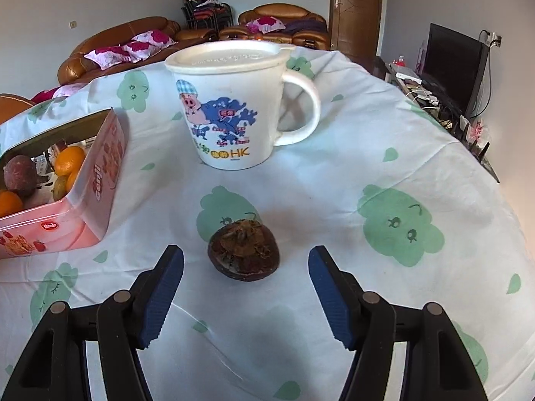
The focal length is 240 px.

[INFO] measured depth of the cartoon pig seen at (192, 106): 17 cm.
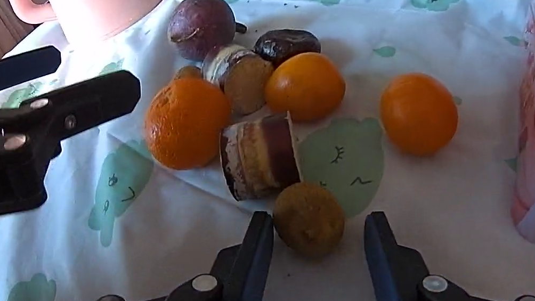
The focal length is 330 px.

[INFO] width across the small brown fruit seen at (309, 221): 3 cm.
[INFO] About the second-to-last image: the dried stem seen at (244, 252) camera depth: 13 cm.
